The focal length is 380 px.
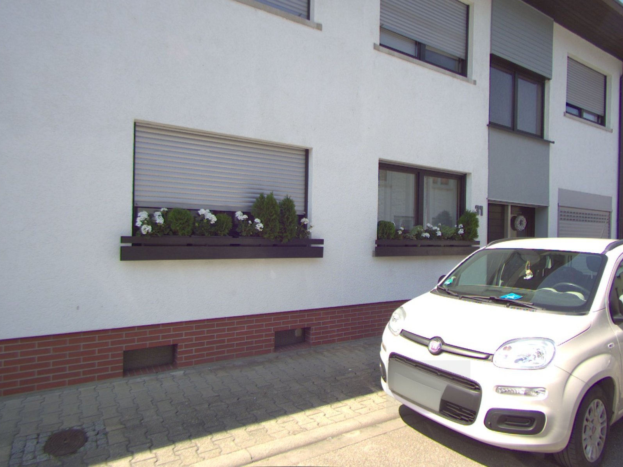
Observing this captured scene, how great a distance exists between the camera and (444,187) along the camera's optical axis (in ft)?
24.3

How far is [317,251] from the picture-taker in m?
5.03

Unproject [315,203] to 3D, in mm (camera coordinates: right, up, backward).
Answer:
(53, 388, -5107)

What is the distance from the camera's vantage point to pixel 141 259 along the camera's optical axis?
3.86m

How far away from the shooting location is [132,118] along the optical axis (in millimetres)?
3950

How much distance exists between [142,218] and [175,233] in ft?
1.54

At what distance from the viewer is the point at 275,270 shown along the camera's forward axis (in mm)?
4771

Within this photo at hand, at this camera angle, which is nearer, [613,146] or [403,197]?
[403,197]

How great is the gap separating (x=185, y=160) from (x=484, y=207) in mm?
5391

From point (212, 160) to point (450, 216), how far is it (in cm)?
474

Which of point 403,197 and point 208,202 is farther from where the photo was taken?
point 403,197

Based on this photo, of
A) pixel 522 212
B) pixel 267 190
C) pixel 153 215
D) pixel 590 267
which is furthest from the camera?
pixel 522 212

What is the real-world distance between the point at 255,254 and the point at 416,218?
305cm

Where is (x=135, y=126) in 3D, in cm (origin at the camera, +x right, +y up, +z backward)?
(-186, 109, -398)

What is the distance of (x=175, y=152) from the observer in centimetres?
418

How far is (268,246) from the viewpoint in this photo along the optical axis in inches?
182

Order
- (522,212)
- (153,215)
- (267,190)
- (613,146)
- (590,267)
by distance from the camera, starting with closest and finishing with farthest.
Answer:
(590,267) < (153,215) < (267,190) < (522,212) < (613,146)

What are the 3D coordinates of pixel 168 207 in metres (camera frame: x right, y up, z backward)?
(-1.55, 0.27, -4.07)

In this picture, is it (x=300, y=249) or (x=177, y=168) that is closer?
(x=177, y=168)

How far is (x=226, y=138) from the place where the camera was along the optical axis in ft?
14.9

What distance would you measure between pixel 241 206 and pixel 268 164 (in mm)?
624

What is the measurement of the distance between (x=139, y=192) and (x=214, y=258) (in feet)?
3.46

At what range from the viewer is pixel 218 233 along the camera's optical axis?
171 inches
